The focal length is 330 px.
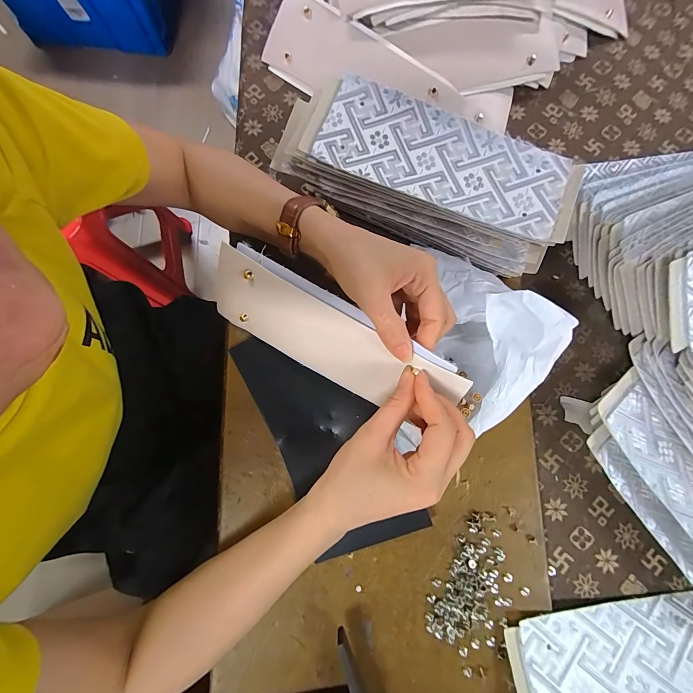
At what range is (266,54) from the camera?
15.78 inches

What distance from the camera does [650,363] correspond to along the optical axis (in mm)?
327

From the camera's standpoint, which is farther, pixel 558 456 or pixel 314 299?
pixel 558 456

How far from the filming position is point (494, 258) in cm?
33.1

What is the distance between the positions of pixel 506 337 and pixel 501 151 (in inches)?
6.75

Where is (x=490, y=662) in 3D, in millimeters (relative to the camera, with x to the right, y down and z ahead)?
(131, 287, 296)

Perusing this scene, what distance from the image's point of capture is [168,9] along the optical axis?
50.75 inches

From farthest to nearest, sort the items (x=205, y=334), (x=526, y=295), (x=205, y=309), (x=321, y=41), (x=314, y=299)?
(x=205, y=309) → (x=205, y=334) → (x=321, y=41) → (x=526, y=295) → (x=314, y=299)

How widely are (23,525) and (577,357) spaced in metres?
0.513

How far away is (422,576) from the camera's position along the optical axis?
31.0 cm

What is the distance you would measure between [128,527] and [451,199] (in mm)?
529

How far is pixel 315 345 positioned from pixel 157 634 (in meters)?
0.259

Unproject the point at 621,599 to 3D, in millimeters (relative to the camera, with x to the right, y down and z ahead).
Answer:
(268, 246, 318)

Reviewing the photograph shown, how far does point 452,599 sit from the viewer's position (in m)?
0.305

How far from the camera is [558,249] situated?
385 millimetres

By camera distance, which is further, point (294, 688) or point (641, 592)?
point (641, 592)

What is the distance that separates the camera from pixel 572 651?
11.66 inches

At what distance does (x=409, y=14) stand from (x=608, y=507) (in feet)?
1.879

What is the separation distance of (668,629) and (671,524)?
0.105 m

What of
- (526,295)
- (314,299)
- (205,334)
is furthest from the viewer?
(205,334)

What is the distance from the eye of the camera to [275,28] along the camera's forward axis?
1.282 ft

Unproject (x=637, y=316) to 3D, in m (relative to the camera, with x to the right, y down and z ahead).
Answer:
(0.300, -0.031, 0.337)

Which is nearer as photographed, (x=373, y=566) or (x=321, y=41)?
(x=373, y=566)
